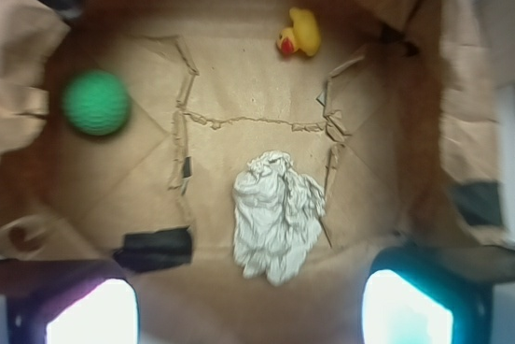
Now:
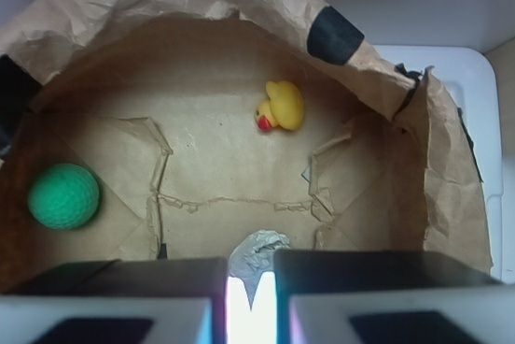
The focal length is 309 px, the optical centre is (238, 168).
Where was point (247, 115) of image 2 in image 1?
[268, 43]
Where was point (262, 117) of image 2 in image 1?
[285, 39]
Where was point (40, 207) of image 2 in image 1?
[76, 103]
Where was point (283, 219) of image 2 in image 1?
[299, 138]
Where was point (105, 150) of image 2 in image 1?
[134, 69]
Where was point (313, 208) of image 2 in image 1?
[327, 128]
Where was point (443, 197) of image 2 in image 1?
[458, 57]
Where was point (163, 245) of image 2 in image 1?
[188, 158]
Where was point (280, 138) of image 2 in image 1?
[298, 65]
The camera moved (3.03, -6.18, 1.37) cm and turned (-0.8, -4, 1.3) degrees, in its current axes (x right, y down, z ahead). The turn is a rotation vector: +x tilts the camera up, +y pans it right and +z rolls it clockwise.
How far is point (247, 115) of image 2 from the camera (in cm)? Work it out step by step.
In image 1: (268, 43)
Lens distortion: small
Corrected for the turn = (268, 43) rotated by (0.8, 4, -1.3) degrees = (287, 36)
Disparity in y = 36 - 115 = -79 px
Pixels from centre = 36 - 168 = -132 px
Depth = (focal length × move down - pixels from centre × move ahead) / disparity = (309 × (-6.18) - (-132) × 1.37) / (-79) = (-1909.62 - (-180.84)) / (-79) = -1728.78 / (-79) = 21.9 cm
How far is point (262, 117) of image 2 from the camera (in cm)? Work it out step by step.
In image 1: (285, 39)
Lens distortion: small
Corrected for the turn = (285, 39) rotated by (0.8, 4, -1.3) degrees = (305, 31)
Disparity in y = 31 - 117 = -86 px
Pixels from centre = 31 - 168 = -137 px
Depth = (focal length × move down - pixels from centre × move ahead) / disparity = (309 × (-6.18) - (-137) × 1.37) / (-86) = (-1909.62 - (-187.69)) / (-86) = -1721.93 / (-86) = 20.0 cm
